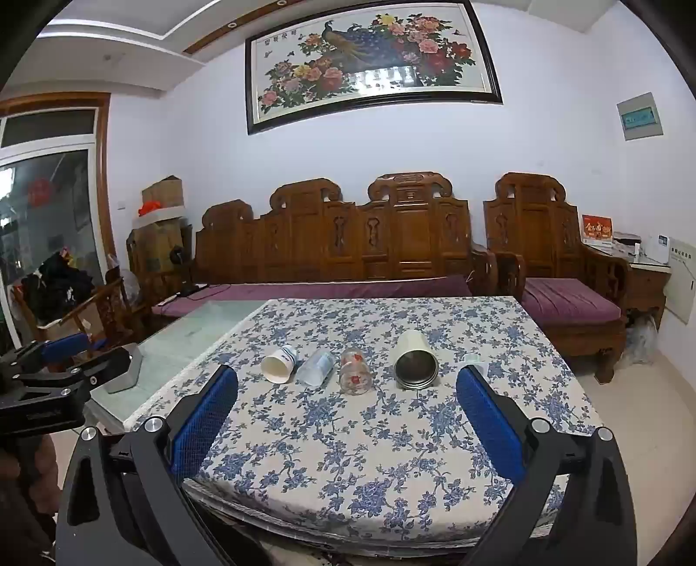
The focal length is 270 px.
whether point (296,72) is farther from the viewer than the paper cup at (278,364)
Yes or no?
yes
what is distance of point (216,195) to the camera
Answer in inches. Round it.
76
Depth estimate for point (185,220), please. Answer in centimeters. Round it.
208
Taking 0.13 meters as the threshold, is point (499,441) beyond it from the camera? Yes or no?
no
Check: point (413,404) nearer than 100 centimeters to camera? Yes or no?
yes
